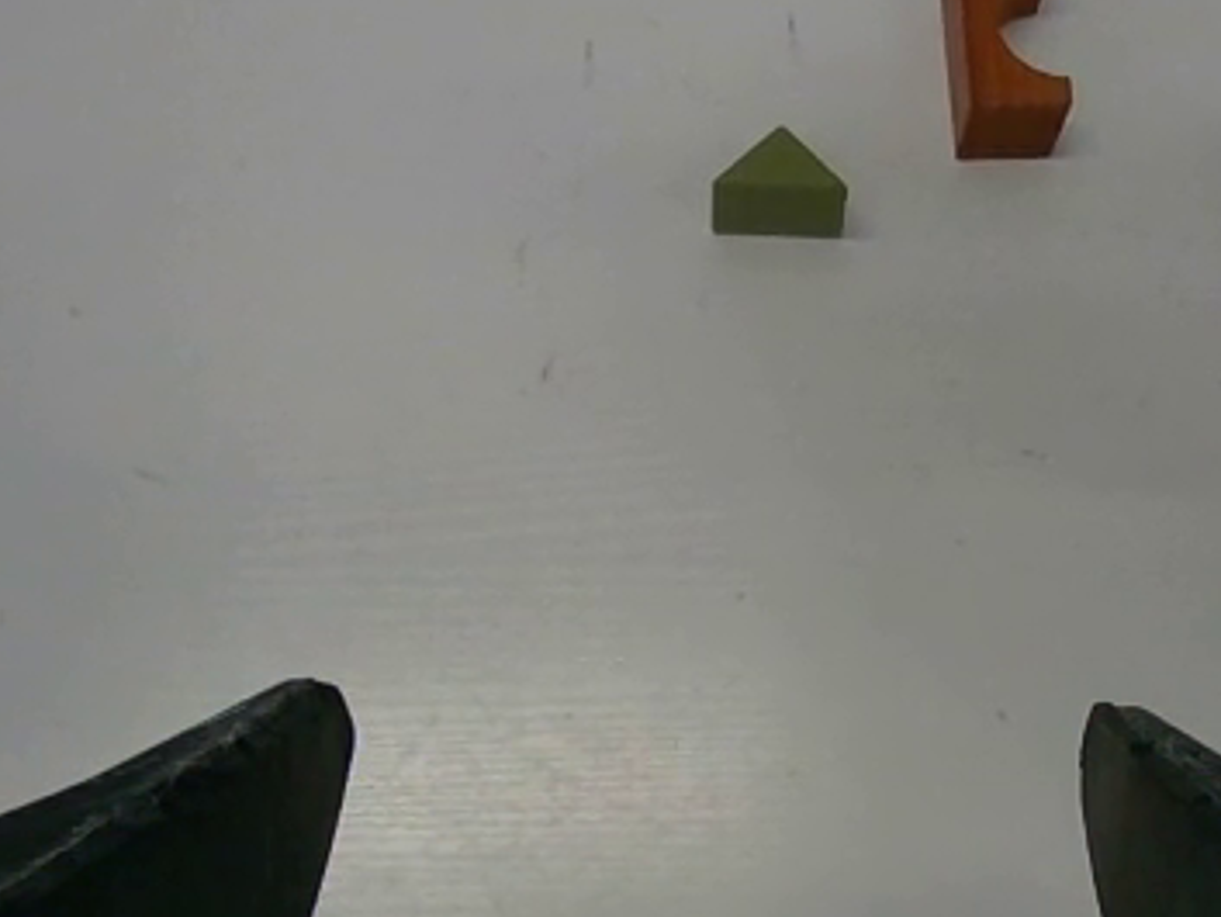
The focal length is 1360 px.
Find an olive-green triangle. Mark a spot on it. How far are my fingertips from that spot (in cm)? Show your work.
Where the fingertips would meet: at (705, 725), depth ≈ 14.9 cm
Olive-green triangle: at (776, 185), depth ≈ 38.1 cm
Ahead = object depth - fingertip depth = 38.1 - 14.9 = 23.2 cm
Right of the fingertips ≈ 1.0 cm
Down from the fingertips ≈ -12.5 cm
Total distance = √(ahead² + right² + down²) = √(23.2² + 1.0² + (-12.5)²) = 26.4 cm
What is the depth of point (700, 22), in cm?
42.4
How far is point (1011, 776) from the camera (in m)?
0.37
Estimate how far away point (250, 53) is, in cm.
41.9
